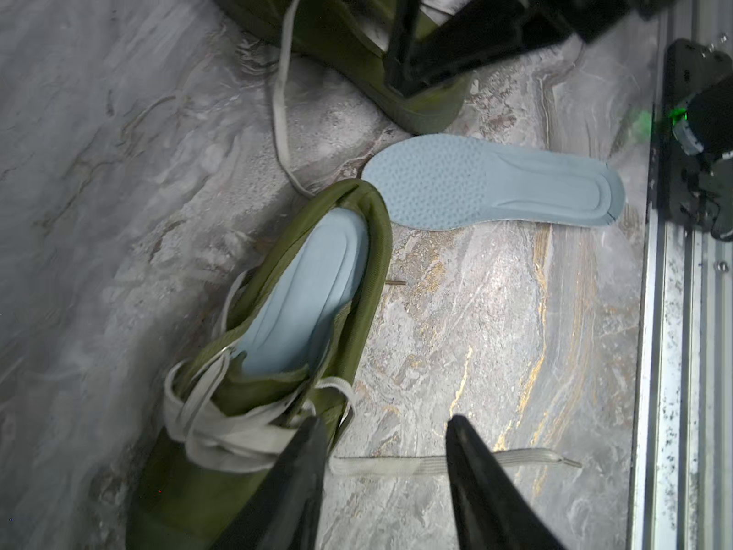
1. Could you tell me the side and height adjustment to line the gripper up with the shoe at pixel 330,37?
Left by 4.4 cm and up by 12.4 cm
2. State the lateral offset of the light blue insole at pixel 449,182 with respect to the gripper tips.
Right by 5.4 cm
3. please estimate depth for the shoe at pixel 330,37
23.1 cm
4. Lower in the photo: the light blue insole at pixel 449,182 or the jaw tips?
The jaw tips
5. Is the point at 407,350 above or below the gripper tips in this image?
Above
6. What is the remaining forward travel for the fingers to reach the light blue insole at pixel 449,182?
21.7 cm
